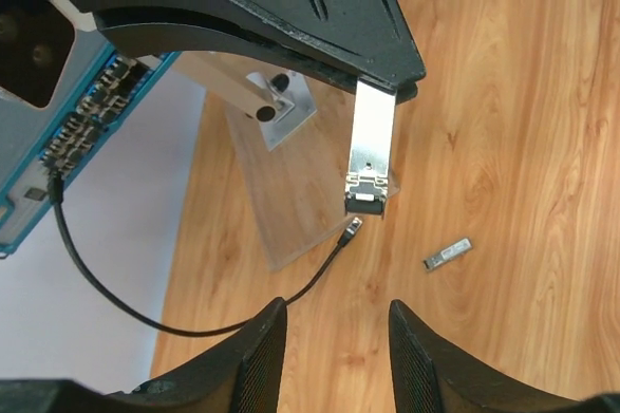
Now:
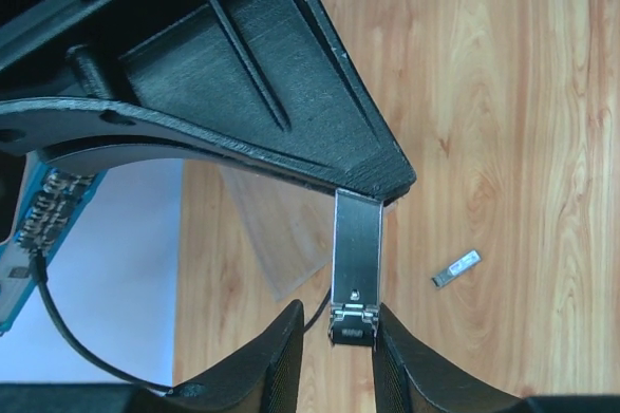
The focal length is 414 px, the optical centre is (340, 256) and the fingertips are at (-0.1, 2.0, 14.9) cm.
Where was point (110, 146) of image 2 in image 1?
[163, 24]
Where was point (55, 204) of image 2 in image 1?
[83, 128]
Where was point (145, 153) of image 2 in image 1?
[194, 39]
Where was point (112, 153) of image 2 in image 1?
[163, 33]
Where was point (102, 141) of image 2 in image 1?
[157, 15]
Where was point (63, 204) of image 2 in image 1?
[91, 129]
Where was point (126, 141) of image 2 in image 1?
[179, 18]
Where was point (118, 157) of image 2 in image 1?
[169, 40]
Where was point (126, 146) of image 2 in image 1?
[177, 26]
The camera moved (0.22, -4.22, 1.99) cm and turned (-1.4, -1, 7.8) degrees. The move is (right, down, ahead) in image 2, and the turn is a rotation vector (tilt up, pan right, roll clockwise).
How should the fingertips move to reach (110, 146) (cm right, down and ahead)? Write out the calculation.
Same point in image 1: (163, 24)
Lens distortion: small
Without the rotation = (163, 24) rotated by (1.4, 1, -7.8) degrees = (139, 38)
Disparity in y = 38 − 146 = -108 px
Pixels from centre = 38 − 256 = -218 px
Depth = (focal length × move down − pixels from centre × move ahead) / disparity = (414 × (-4.22) − (-218) × 1.99) / (-108) = (-1747.08 − (-433.82)) / (-108) = -1313.26 / (-108) = 12.2 cm
Right of the camera = (x − centre x) × depth / focal length = (110 − 340) × 12.2 / 414 = -6.8 cm
Down from the camera = (y − centre y) × depth / focal length = (146 − 256) × 12.2 / 414 = -3.2 cm
Offset = (right, down, depth) − fingertips = (-6.8, -3.2, 12.2) − (-0.1, 2.0, 14.9) = (-6.7, -5.2, -2.7) cm
Is that point where the fingertips would close? no
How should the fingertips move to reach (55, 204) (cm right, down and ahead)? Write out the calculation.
Same point in image 1: (83, 128)
Lens distortion: small
Without the rotation = (83, 128) rotated by (1.4, 1, -7.8) degrees = (76, 154)
Disparity in y = 154 − 204 = -50 px
Pixels from centre = 154 − 256 = -102 px
Depth = (focal length × move down − pixels from centre × move ahead) / disparity = (414 × (-4.22) − (-102) × 1.99) / (-50) = (-1747.08 − (-202.98)) / (-50) = -1544.1 / (-50) = 30.9 cm
Right of the camera ≈ -21.5 cm
Down from the camera ≈ -4.0 cm
Offset = (right, down, depth) − fingertips = (-21.5, -4.0, 30.9) − (-0.1, 2.0, 14.9) = (-21.4, -6.0, 16.0) cm
Is that point where the fingertips would close? no
